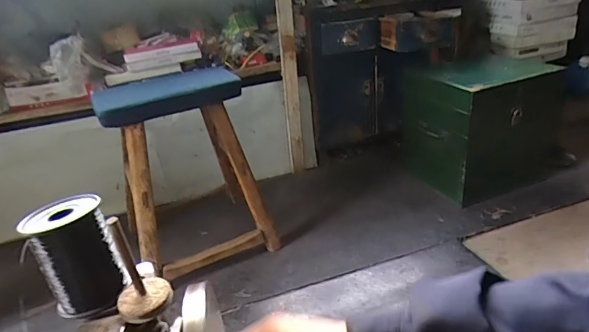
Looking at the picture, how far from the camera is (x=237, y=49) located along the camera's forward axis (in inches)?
47.98

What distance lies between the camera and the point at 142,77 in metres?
1.159

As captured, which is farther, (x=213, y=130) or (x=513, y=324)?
(x=213, y=130)

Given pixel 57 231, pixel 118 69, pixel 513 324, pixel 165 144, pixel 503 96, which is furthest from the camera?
pixel 165 144

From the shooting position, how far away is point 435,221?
1.134 meters

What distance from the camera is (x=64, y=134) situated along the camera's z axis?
1173mm

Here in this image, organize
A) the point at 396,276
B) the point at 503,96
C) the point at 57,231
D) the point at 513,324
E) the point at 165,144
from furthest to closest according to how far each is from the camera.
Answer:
the point at 165,144
the point at 396,276
the point at 503,96
the point at 513,324
the point at 57,231

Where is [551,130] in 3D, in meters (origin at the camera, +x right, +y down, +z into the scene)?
(0.676, -0.094, 1.095)

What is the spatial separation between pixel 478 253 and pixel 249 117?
0.749 m

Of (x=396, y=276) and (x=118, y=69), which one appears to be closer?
(x=396, y=276)

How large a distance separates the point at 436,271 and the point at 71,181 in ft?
3.516

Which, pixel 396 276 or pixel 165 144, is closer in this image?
pixel 396 276

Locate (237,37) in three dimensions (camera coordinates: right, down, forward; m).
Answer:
(-0.163, -0.366, 1.184)

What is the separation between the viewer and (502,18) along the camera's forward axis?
931mm

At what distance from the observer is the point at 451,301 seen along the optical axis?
0.334 m

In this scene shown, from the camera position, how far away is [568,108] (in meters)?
1.077

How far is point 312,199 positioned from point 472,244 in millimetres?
597

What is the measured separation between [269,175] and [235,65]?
0.428 metres

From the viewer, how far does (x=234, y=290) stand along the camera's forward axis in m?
1.031

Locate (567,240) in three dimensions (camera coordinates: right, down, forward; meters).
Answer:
(0.671, 0.183, 1.024)

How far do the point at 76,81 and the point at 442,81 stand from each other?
3.041 ft

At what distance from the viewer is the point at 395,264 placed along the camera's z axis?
1052 millimetres

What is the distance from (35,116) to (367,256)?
97.1 centimetres
